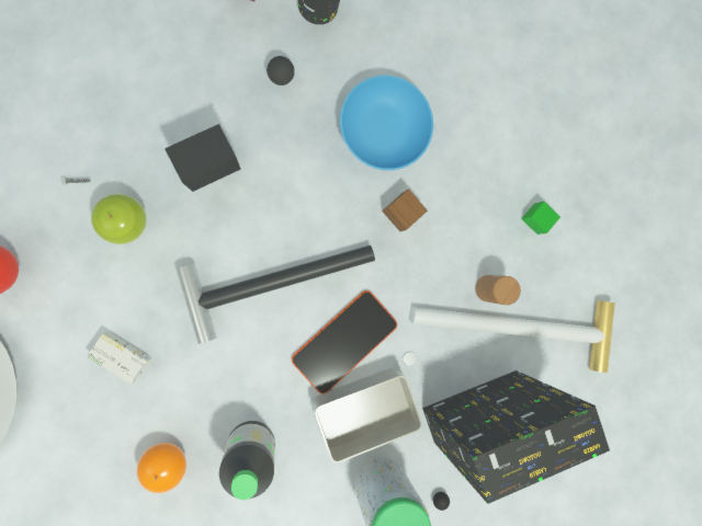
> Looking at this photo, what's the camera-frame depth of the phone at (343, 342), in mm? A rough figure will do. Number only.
746
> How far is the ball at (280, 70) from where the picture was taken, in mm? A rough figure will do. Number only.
705
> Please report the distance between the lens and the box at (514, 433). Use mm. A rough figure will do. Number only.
592
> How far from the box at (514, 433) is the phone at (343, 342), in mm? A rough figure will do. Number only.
268
